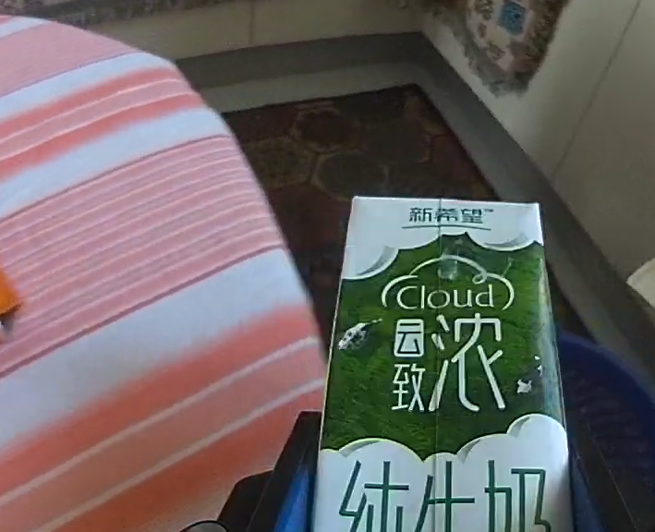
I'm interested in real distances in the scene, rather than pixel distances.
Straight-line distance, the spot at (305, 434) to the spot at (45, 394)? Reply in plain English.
The vector from the spot at (305, 434) to the spot at (45, 394) has a length of 15.0 cm.

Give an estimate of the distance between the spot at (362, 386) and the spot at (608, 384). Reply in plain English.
Measured in 3D, the distance from the spot at (362, 386) to the spot at (608, 384) is 46.8 cm.

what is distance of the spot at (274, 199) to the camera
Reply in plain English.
The distance between the lens and the spot at (274, 199) is 92.6 cm.

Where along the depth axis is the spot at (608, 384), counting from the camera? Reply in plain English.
The range from the camera to the spot at (608, 384) is 48.7 cm.

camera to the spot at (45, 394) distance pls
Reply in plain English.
In this image, the depth of the spot at (45, 394) is roughly 20.6 cm.

